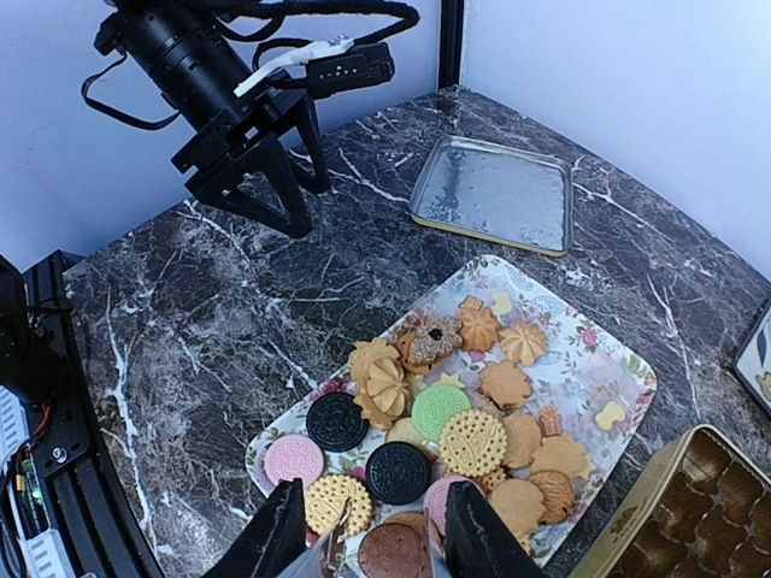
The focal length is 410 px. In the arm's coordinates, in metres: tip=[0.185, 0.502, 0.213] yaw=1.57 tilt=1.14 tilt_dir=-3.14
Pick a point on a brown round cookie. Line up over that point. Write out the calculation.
Brown round cookie: at (392, 552)
Going straight down, the gripper lands at: (379, 547)
Gap right in the image ≈ 0.008 m
Gap up in the image ≈ -0.004 m
Image right, in the arm's axes = (cos(yaw), sin(yaw)) = (cos(1.57), sin(1.57)) = (0.001, 1.000)
Image up, in the arm's axes = (-sin(yaw), cos(yaw)) = (-1.000, 0.001)
Move = gap right * image right + gap up * image up = 0.008 * (0.001, 1.000) + (-0.004) * (-1.000, 0.001) = (0.004, 0.008) m
Goal = tip + move = (0.185, 0.502) + (0.004, 0.008) = (0.189, 0.510) m
Length of the move = sqrt(0.004^2 + 0.008^2) = 0.009 m
Lined up before the move (within 0.02 m)? 0.009 < 0.02, so yes
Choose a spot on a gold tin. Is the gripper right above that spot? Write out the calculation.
Gold tin: at (651, 506)
Going straight down, the gripper lands at: (379, 547)
Gap right in the image ≈ 0.176 m
Gap up in the image ≈ 0.000 m
Image right, in the arm's axes = (cos(yaw), sin(yaw)) = (cos(1.57), sin(1.57)) = (0.001, 1.000)
Image up, in the arm's axes = (-sin(yaw), cos(yaw)) = (-1.000, 0.001)
Move = gap right * image right + gap up * image up = 0.176 * (0.001, 1.000) + 0.000 * (-1.000, 0.001) = (0.000, 0.176) m
Goal = tip + move = (0.185, 0.502) + (0.000, 0.176) = (0.185, 0.678) m
Length of the move = sqrt(0.000^2 + 0.176^2) = 0.176 m
Lined up (within 0.02 m)? 0.176 >= 0.02, so no
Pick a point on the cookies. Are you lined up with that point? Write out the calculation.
Cookies: at (474, 443)
Going straight down, the gripper lands at: (379, 547)
Gap right in the image ≈ 0.064 m
Gap up in the image ≈ 0.066 m
Image right, in the arm's axes = (cos(yaw), sin(yaw)) = (cos(1.57), sin(1.57)) = (0.001, 1.000)
Image up, in the arm's axes = (-sin(yaw), cos(yaw)) = (-1.000, 0.001)
Move = gap right * image right + gap up * image up = 0.064 * (0.001, 1.000) + 0.066 * (-1.000, 0.001) = (-0.066, 0.064) m
Goal = tip + move = (0.185, 0.502) + (-0.066, 0.064) = (0.119, 0.566) m
Length of the move = sqrt((-0.066)^2 + 0.064^2) = 0.092 m
Lined up (within 0.02 m)? 0.092 >= 0.02, so no
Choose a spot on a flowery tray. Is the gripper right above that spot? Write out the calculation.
Flowery tray: at (627, 373)
Going straight down, the gripper lands at: (379, 547)
Gap right in the image ≈ 0.217 m
Gap up in the image ≈ 0.121 m
Image right, in the arm's axes = (cos(yaw), sin(yaw)) = (cos(1.57), sin(1.57)) = (0.001, 1.000)
Image up, in the arm's axes = (-sin(yaw), cos(yaw)) = (-1.000, 0.001)
Move = gap right * image right + gap up * image up = 0.217 * (0.001, 1.000) + 0.121 * (-1.000, 0.001) = (-0.121, 0.217) m
Goal = tip + move = (0.185, 0.502) + (-0.121, 0.217) = (0.064, 0.719) m
Length of the move = sqrt((-0.121)^2 + 0.217^2) = 0.248 m
Lined up (within 0.02 m)? 0.248 >= 0.02, so no
